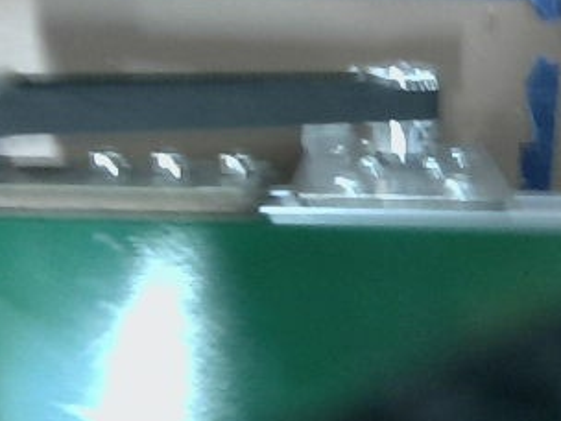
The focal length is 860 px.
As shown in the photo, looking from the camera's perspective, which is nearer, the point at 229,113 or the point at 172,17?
the point at 229,113

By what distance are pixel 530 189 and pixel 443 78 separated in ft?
0.14

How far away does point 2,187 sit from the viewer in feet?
0.63

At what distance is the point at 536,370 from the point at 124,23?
16.9cm

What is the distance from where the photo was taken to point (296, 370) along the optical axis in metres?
0.20

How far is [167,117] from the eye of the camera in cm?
19.5

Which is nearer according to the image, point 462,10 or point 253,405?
point 253,405

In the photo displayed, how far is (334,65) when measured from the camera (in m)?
0.25

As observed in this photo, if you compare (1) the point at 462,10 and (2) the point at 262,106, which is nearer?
(2) the point at 262,106

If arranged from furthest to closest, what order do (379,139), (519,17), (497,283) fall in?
(519,17) > (379,139) > (497,283)

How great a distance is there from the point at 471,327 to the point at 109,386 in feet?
0.27

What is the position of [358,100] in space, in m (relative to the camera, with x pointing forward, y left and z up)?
(0.204, -0.019, 0.026)

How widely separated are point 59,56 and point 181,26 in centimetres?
3.6

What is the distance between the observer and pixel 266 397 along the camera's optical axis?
0.20 meters

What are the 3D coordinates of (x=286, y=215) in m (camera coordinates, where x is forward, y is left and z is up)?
(0.186, -0.001, -0.001)

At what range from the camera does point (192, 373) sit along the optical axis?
19.9cm

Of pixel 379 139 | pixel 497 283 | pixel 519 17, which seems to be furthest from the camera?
pixel 519 17

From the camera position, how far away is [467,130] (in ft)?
0.81

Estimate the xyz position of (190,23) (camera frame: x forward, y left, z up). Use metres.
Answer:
(0.247, 0.025, 0.054)

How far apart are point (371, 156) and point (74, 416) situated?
0.09 metres

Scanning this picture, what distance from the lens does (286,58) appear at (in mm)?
247

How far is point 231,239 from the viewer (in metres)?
0.19

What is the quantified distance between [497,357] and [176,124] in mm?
98
